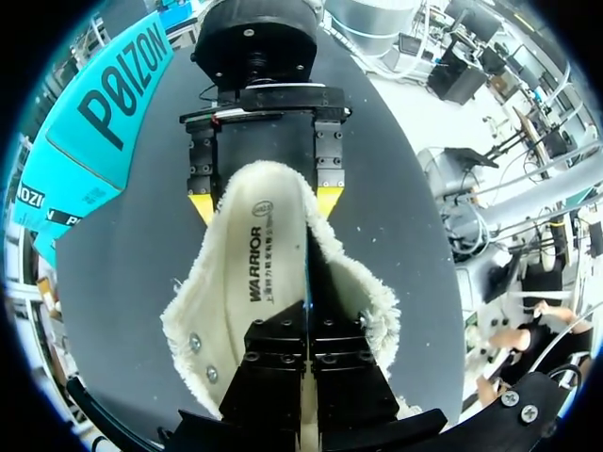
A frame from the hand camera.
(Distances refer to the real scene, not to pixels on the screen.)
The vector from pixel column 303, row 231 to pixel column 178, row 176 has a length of 16 cm.
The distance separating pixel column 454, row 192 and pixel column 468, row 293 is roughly 47 cm.
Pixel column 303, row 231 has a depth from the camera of 11 cm.
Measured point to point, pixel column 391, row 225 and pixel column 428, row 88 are 213 cm apart.
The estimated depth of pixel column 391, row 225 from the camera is 19 cm.
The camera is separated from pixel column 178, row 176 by 18 cm.
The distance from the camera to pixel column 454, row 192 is 75 cm.
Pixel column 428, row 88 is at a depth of 132 cm.
